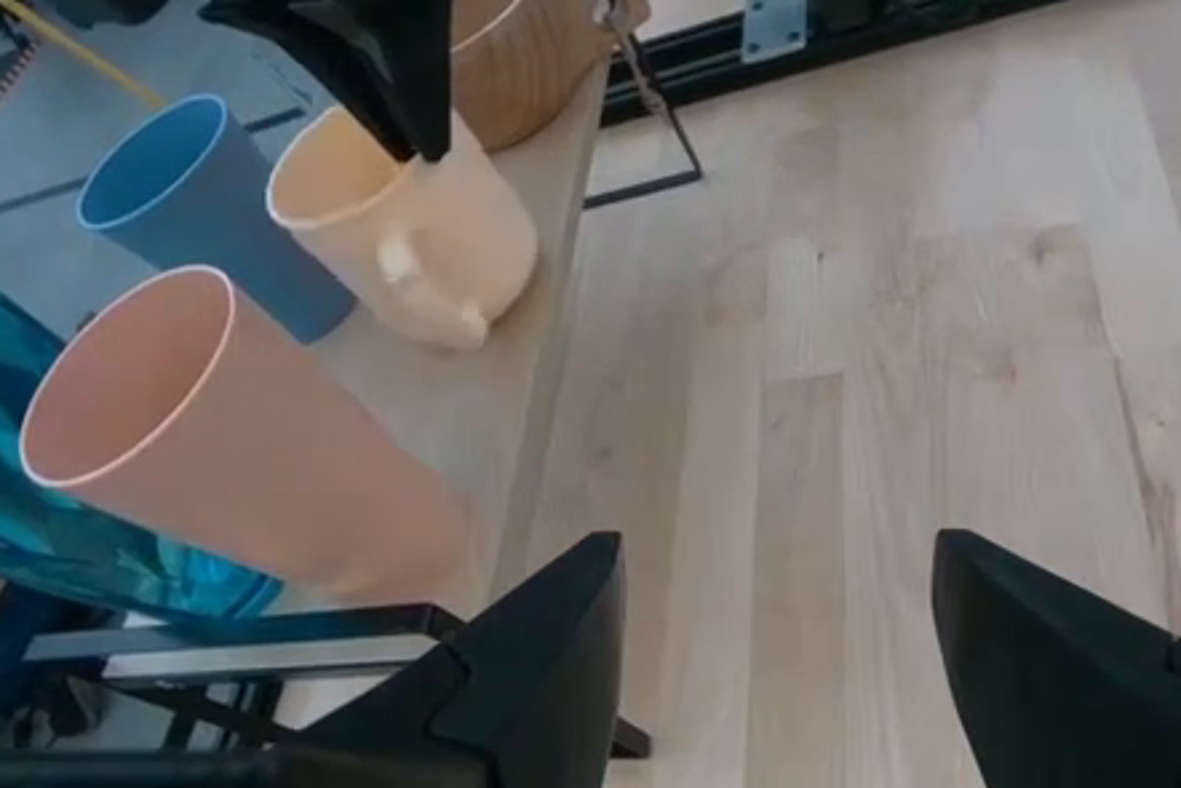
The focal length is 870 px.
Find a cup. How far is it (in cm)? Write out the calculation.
Position in the image: (415, 228)
Endpoints: (315, 121), (512, 303)
Apparent span = sqrt((512 - 315)^2 + (303 - 121)^2) = 268 px
Physical span: about 11.2 cm
Distance = focal length * physical span / apparent span = 870 * 11.2 / 268 = 36.4 cm
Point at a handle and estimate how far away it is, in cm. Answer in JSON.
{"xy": [450, 321], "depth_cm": 38.2}
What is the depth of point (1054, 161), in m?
0.52
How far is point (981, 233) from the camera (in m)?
0.51
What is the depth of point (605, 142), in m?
0.70
